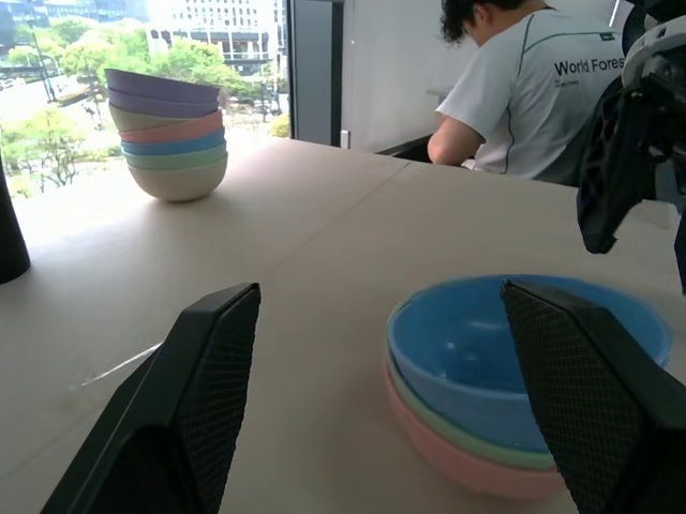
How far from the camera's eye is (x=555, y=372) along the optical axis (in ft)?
0.253

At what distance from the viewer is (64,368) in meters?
0.290

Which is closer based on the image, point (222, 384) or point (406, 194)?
point (222, 384)

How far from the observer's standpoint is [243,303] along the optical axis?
8.9 cm

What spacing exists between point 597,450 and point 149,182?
0.572 metres

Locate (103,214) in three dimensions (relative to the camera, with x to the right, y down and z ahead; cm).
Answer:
(-29.0, -5.4, 50.7)

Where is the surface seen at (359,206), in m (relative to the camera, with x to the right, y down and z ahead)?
(0.021, -0.067, 0.540)

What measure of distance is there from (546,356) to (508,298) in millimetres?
22

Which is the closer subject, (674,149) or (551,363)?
(551,363)

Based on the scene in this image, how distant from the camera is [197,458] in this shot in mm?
63

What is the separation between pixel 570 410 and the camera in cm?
7.2

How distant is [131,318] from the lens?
339mm

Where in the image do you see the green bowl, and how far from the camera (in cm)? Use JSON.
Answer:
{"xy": [430, 417], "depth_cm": 19.1}

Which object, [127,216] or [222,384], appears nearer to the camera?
[222,384]

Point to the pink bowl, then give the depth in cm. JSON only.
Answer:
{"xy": [457, 467], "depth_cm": 20.0}

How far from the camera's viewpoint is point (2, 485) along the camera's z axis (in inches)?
8.65

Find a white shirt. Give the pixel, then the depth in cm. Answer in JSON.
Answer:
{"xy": [524, 86], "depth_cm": 88.7}

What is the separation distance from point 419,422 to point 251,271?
0.805ft

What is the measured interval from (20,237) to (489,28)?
97.0 cm

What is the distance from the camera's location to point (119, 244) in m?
0.446
